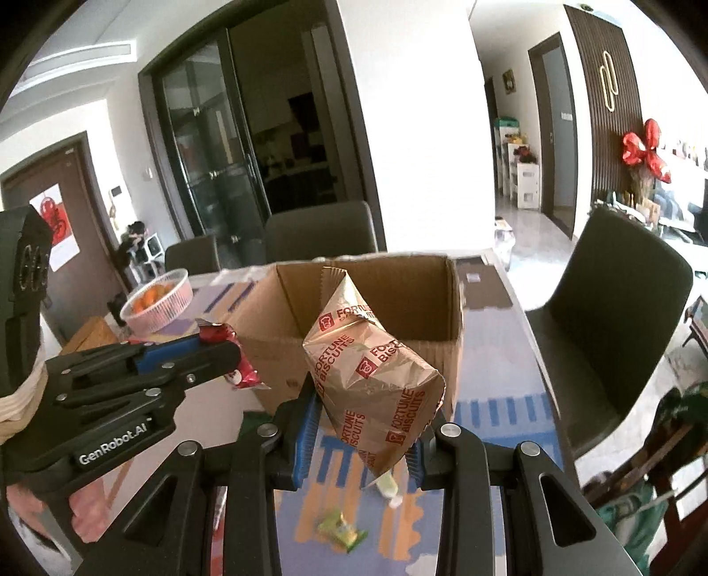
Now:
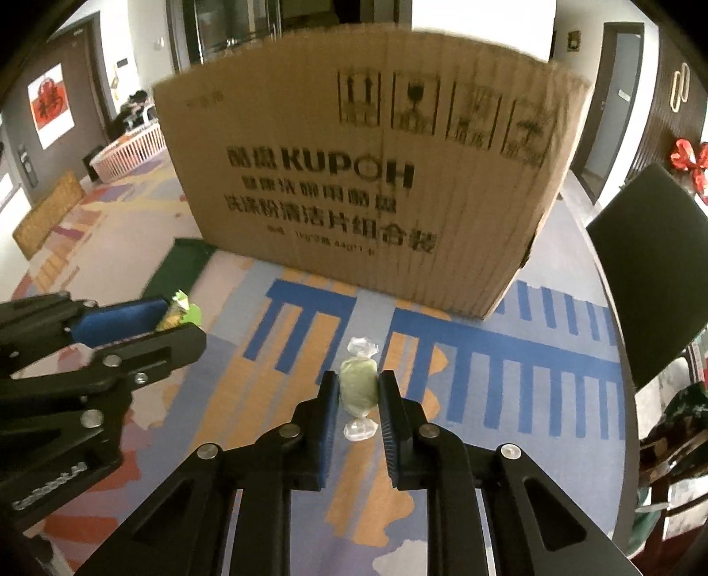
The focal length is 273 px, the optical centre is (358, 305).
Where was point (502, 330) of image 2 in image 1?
hidden
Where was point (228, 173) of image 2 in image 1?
[287, 389]
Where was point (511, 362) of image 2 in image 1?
hidden
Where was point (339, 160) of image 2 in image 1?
hidden
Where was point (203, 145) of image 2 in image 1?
[268, 375]
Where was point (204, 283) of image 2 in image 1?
hidden
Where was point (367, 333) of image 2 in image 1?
hidden
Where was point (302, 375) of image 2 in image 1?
[351, 486]
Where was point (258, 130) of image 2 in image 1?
[304, 377]
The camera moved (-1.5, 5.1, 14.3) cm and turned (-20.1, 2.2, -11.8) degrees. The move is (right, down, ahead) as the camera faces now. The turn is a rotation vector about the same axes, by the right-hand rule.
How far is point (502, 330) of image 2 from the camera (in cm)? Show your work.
Same point in image 1: hidden, so can't triangulate
Depth by eye ≈ 16.1 cm
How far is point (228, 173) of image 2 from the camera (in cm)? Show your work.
Same point in image 1: (287, 389)
Lens distortion: too large to triangulate
Depth by eye ≈ 13.3 cm
